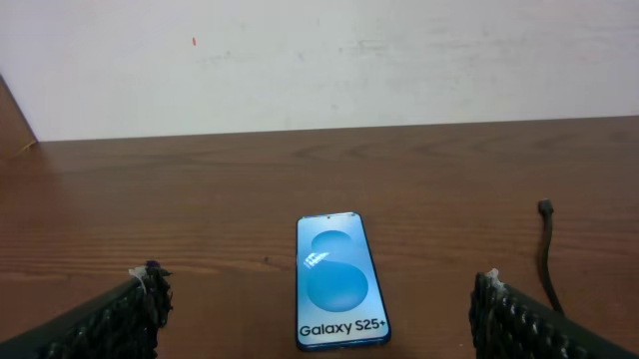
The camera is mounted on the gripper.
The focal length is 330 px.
Based on this photo, what's the distance between the spot at pixel (x=494, y=125) and the pale wall at (x=319, y=60), in inches? Round it. -> 13 inches
how much further is the spot at pixel (x=607, y=35) than the spot at pixel (x=445, y=246) from the cam
Answer in inches. Round it. -> 8 inches
Tell me the distance between the spot at pixel (x=445, y=246) and the spot at pixel (x=607, y=35). Answer in inches. Round it. -> 20 inches
In this picture, how far from the camera is the pale wall at (x=319, y=60), in inches? Round it. -> 22 inches
Tell me: the spot at pixel (x=494, y=125) or the spot at pixel (x=332, y=234), which is nearer the camera? -> The spot at pixel (x=332, y=234)
At what distance from the camera does the spot at pixel (x=182, y=305) appear, in inches? Round it. -> 11 inches
